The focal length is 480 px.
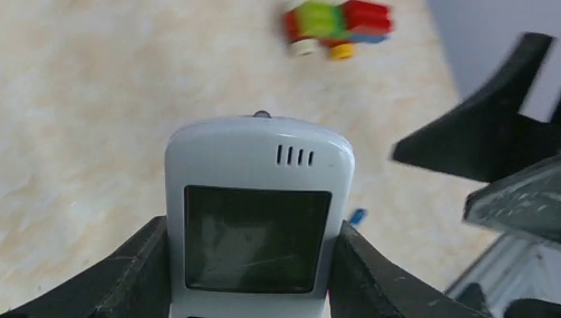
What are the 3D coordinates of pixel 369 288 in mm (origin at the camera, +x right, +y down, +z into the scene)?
(17, 25, 93)

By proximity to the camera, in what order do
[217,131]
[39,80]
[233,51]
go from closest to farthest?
[217,131], [39,80], [233,51]

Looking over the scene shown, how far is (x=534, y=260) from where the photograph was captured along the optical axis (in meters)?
0.819

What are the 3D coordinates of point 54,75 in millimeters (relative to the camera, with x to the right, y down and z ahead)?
(-178, -66, 367)

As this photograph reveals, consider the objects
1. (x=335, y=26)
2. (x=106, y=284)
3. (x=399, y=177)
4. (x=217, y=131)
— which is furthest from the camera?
(x=399, y=177)

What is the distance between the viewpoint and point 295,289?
134mm

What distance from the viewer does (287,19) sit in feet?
1.750

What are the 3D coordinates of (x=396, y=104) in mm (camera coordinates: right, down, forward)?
(154, -72, 657)

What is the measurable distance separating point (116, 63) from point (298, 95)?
21.1 centimetres

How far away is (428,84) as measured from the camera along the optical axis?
0.720 metres

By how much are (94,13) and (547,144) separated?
0.353 meters

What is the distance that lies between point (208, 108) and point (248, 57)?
82mm

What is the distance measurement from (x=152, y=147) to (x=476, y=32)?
1.972ft

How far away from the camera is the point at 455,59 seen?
0.777 metres

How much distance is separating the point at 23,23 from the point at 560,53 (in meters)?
0.704

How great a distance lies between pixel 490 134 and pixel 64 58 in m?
0.320

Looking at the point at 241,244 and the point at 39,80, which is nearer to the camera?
the point at 241,244

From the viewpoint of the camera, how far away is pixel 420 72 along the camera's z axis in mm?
715

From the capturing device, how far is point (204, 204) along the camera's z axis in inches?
4.78

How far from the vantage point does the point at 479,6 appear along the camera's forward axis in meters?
0.773

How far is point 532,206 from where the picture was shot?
0.753ft

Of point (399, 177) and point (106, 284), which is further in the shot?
point (399, 177)

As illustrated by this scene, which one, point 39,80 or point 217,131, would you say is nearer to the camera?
point 217,131
